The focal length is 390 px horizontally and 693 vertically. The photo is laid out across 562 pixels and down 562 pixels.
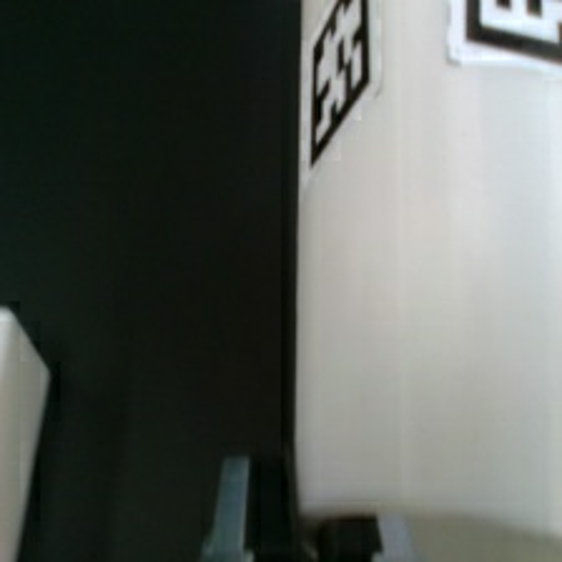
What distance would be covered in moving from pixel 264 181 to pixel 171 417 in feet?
0.25

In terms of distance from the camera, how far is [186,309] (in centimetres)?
17.3

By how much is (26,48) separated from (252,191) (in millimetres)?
128

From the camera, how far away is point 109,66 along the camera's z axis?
0.684ft

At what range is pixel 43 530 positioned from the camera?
14.5 centimetres

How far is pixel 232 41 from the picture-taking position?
22.1 centimetres

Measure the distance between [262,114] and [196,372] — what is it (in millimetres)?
86

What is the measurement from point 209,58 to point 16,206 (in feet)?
0.33

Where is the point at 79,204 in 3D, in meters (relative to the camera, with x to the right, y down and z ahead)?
(-0.095, -0.019, 0.183)

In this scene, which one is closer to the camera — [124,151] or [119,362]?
[119,362]

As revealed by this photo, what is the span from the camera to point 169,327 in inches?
6.70

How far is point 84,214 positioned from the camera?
0.598 feet

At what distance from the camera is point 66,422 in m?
0.16

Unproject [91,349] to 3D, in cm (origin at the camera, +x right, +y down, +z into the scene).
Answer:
(-8.0, 1.7, 16.5)

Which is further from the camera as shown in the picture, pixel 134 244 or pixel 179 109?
pixel 179 109

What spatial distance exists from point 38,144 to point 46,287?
0.05 m

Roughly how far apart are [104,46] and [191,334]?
109 millimetres

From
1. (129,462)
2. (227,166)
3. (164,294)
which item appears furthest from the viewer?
(227,166)

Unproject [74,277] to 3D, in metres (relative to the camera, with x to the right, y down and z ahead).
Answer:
(-0.092, 0.000, 0.173)

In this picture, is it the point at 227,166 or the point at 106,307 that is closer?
the point at 106,307

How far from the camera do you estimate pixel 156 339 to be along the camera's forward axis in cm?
16.8

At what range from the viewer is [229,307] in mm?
175

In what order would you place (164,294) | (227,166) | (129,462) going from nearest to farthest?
(129,462), (164,294), (227,166)
